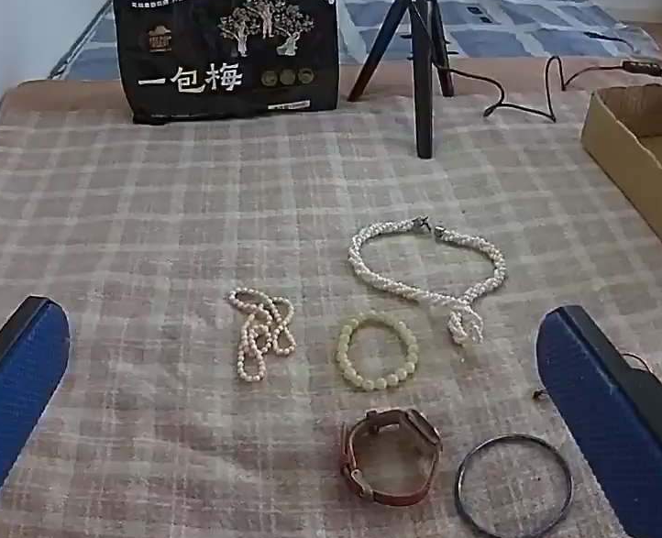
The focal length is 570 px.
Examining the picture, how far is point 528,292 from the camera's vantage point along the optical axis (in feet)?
1.348

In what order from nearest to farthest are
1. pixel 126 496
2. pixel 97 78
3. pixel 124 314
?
1. pixel 126 496
2. pixel 124 314
3. pixel 97 78

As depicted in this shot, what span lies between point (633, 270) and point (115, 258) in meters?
0.418

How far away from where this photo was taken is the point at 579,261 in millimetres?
433

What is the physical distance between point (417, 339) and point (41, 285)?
281mm

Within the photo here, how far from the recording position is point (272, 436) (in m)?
0.328

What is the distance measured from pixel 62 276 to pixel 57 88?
1.081 ft

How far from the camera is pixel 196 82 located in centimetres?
55.7

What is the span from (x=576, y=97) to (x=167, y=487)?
2.023ft

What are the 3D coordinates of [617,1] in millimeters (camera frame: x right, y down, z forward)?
(1085, -924, 1724)

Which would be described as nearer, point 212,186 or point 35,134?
point 212,186

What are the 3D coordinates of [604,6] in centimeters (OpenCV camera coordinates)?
(103.1, -90.5, 174.1)

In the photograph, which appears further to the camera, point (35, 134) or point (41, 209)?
point (35, 134)

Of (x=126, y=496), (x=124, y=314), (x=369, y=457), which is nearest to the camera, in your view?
(x=126, y=496)

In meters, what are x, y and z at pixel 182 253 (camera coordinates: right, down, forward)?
(-0.116, -0.010, 0.434)

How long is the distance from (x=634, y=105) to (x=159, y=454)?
1.848ft

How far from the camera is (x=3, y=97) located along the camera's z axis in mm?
585

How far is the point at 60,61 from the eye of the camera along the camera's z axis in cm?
76.5

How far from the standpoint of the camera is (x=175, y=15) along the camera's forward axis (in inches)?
20.44

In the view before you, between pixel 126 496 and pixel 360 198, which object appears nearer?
pixel 126 496

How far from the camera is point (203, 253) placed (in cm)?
43.7

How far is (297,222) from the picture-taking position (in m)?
0.467

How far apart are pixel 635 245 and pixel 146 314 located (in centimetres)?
40.0
